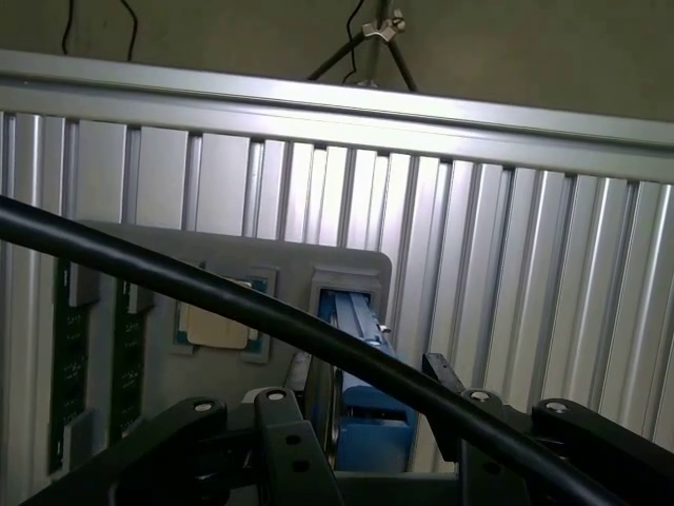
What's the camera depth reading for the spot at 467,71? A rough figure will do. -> 110cm.
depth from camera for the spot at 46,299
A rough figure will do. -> 27cm.
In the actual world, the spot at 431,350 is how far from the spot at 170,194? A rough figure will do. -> 20cm.
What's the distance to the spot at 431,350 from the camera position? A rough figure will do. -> 27cm.
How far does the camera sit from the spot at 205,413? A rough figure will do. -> 10cm.
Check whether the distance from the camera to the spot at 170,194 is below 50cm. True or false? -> True.
